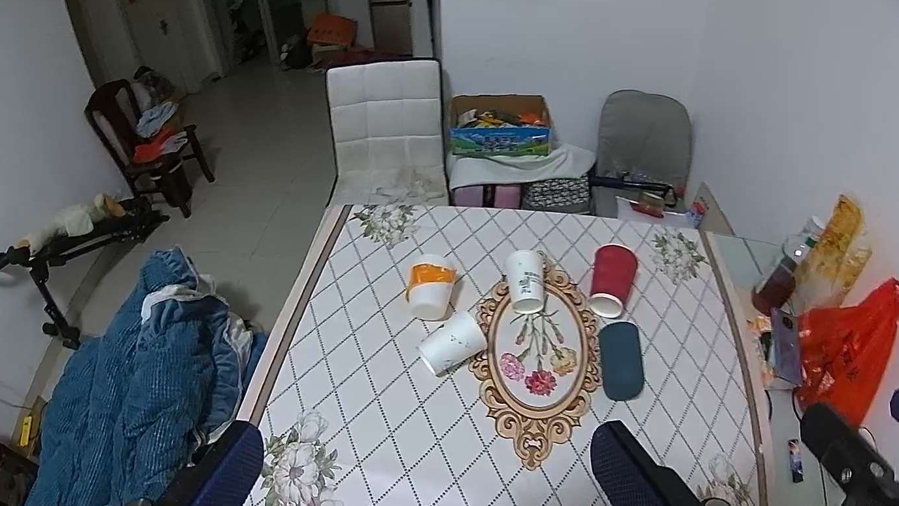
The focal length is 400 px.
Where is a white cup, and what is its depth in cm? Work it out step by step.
Location: (459, 337)
Edges: (422, 361), (478, 325)
Apparent span = √((478 − 422)² + (361 − 325)²) = 67 px
Real span ≈ 9.9 cm
Distance from the camera = focal length × real span / apparent span = 400 × 9.9 / 67 = 59.1 cm
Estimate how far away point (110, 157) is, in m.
1.77
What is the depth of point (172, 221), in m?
2.18
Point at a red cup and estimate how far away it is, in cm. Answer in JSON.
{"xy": [616, 264], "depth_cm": 65.3}
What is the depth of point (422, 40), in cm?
248.0
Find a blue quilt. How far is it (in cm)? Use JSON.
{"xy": [151, 391], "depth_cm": 86.2}
